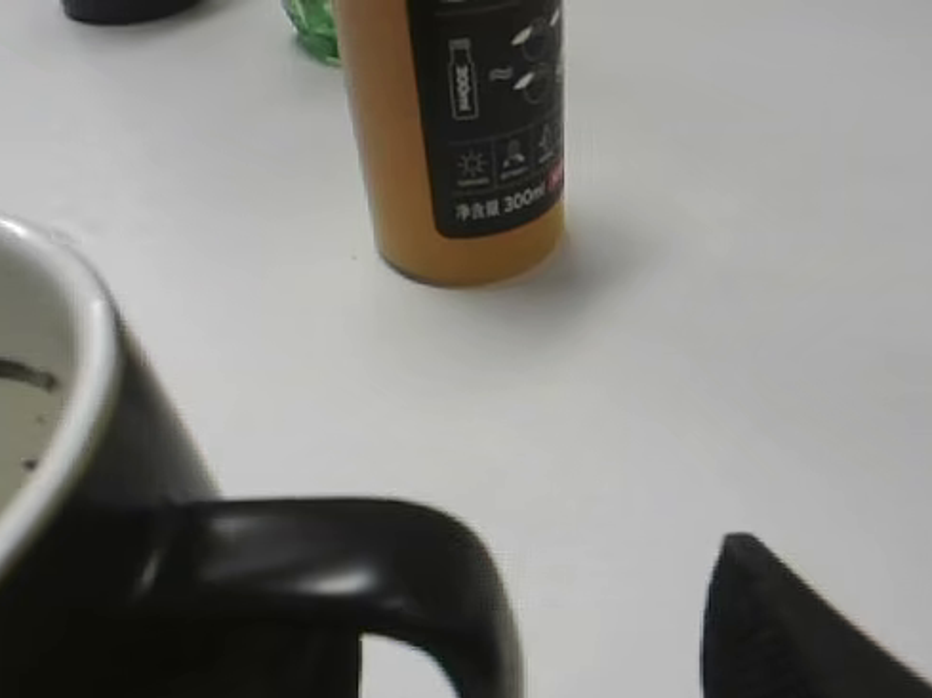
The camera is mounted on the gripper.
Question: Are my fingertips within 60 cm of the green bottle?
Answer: yes

